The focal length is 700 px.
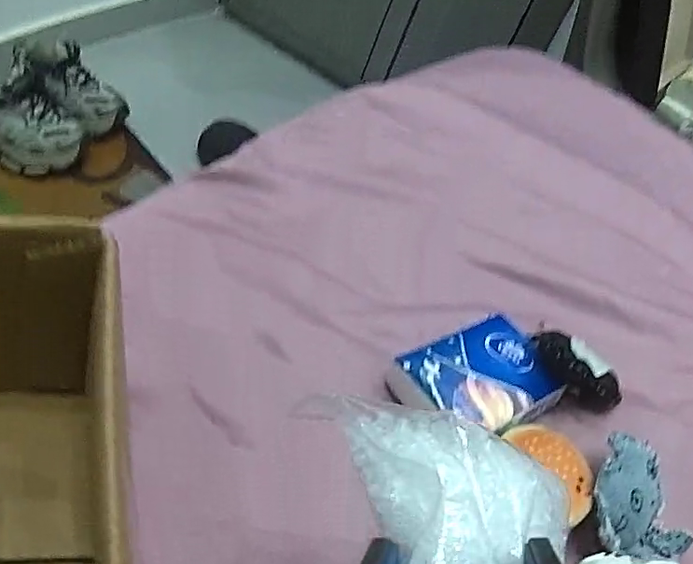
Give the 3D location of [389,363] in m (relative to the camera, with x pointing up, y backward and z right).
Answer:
(-0.038, -0.326, 0.020)

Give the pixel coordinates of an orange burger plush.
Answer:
(556, 463)

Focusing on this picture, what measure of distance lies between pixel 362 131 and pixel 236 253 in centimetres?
15.0

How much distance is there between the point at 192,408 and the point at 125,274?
0.077 meters

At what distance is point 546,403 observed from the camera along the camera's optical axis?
1.027 ft

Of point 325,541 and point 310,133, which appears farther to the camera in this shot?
point 310,133

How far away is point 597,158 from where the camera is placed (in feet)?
1.701

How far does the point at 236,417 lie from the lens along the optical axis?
290mm

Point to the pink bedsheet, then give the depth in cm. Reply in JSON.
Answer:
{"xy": [658, 290], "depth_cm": 42.5}

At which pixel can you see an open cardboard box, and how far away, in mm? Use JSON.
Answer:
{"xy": [108, 365], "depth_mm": 181}

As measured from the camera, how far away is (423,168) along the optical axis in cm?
44.1

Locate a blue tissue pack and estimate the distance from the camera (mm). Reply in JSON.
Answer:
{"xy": [472, 370], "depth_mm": 308}

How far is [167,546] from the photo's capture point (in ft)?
0.796

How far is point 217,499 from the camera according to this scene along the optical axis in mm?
262

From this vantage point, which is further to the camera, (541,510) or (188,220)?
(188,220)

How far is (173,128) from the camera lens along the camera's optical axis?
1213 mm

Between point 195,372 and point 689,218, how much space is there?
402mm

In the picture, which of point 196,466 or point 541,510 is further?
point 196,466

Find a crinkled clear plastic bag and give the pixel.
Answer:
(444, 505)

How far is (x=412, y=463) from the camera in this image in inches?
5.84

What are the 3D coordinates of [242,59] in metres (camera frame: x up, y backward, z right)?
(0.485, -1.453, -0.234)

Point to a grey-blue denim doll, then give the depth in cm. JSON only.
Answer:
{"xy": [635, 500], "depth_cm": 27.6}

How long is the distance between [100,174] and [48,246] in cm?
93.1
